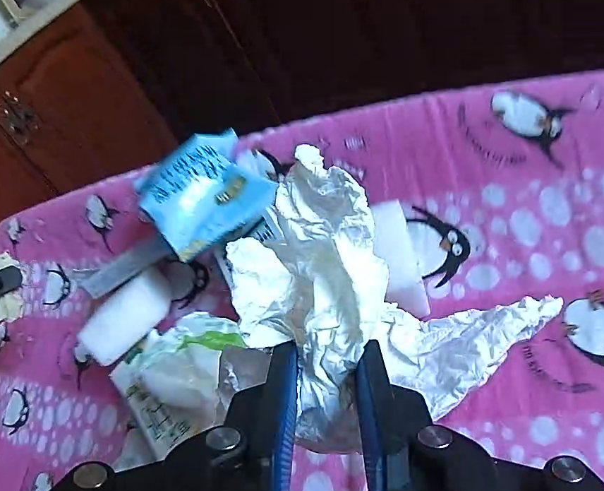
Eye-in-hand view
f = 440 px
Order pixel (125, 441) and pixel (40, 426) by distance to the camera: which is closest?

pixel (125, 441)

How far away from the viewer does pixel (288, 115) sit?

around 1.292 m

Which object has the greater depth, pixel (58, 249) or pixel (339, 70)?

pixel (339, 70)

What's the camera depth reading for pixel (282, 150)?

around 0.318 m

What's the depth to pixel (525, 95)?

around 0.246 m

